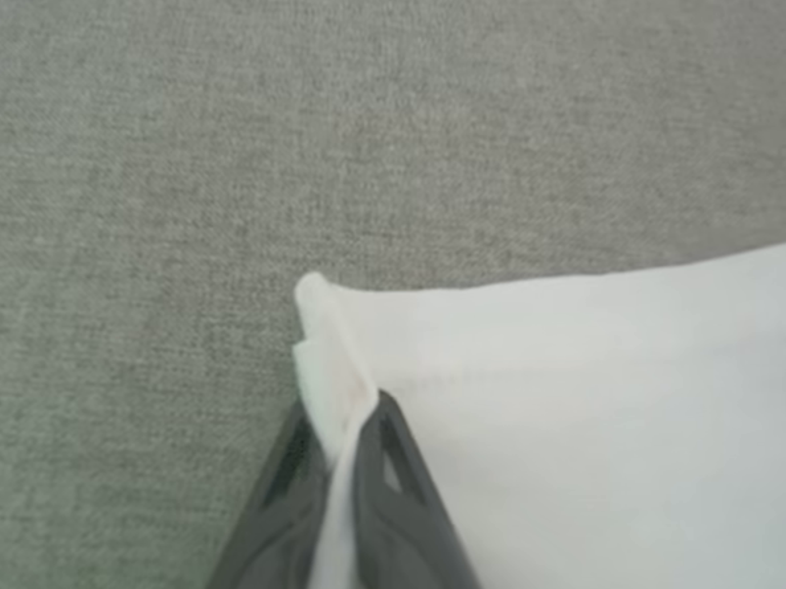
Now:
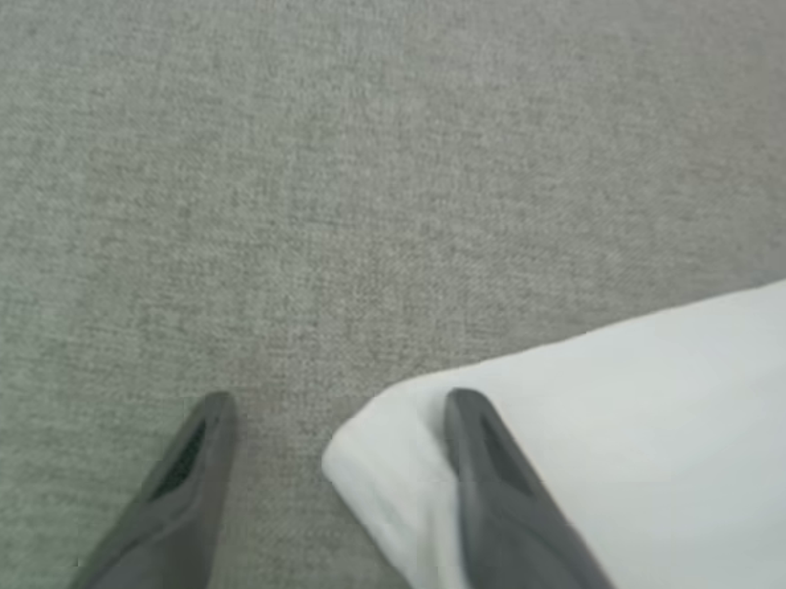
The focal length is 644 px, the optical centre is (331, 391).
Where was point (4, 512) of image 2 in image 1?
[87, 537]
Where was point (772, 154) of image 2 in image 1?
out of view
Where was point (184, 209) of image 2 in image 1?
[241, 229]
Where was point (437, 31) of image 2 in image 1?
[477, 35]
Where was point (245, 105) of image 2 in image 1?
[293, 121]
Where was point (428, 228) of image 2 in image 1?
[482, 235]
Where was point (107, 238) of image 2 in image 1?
[169, 262]
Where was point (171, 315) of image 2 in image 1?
[236, 335]
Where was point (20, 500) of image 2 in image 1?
[102, 525]
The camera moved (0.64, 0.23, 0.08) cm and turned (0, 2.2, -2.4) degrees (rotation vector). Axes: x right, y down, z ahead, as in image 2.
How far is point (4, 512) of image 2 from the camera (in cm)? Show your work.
Same point in image 1: (87, 537)
Lens distortion: small
Without the rotation = (87, 537) rotated by (0, -2.2, 2.4) degrees = (52, 528)
Disparity in x = 52 - 4 = 48 px
Pixels from centre = 52 - 331 = -279 px
Depth = (focal length × move right - pixels from centre × move ahead) / disparity = (644 × 0.64 - (-279) × 0.08) / 48 = (412.16 - (-22.32)) / 48 = 434.48 / 48 = 9.1 cm
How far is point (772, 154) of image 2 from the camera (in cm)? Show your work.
Same point in image 1: out of view, so can't triangulate
Estimated depth ≈ 14.2 cm
